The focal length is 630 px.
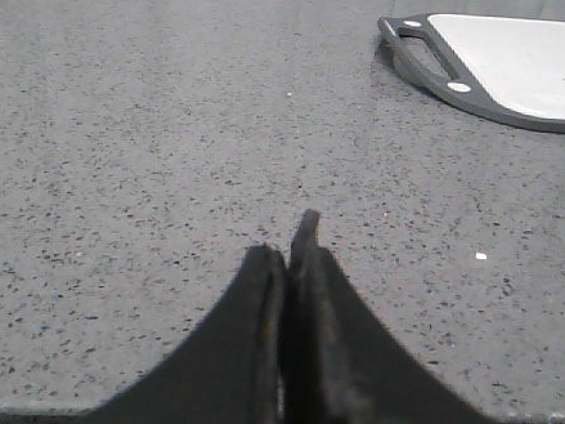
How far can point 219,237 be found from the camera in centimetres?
25.9

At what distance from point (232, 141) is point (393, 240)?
4.32 inches

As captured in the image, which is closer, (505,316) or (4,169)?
(505,316)

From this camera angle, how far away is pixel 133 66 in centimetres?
41.3

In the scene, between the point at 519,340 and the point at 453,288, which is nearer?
the point at 519,340

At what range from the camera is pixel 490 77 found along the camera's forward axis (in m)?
0.431

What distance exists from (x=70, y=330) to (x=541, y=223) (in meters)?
0.204

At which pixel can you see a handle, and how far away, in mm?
[417, 61], 431 mm

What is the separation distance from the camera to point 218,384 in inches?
2.90

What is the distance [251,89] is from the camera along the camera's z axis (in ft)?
1.304

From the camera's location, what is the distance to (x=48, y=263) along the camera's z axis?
0.238 meters

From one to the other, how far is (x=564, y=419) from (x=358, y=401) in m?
0.151

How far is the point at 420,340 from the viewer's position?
0.219m

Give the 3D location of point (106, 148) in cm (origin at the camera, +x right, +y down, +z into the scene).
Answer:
(-8.8, -3.1, 31.5)

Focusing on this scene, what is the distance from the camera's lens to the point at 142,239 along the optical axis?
0.834 feet

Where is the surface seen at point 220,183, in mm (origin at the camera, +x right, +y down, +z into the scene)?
(-29, -13, 295)

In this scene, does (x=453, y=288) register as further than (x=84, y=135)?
No

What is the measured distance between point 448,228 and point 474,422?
0.215 m
